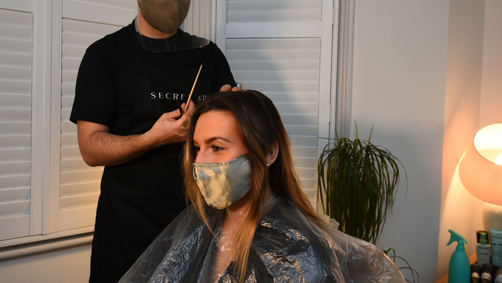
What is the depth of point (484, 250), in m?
2.02
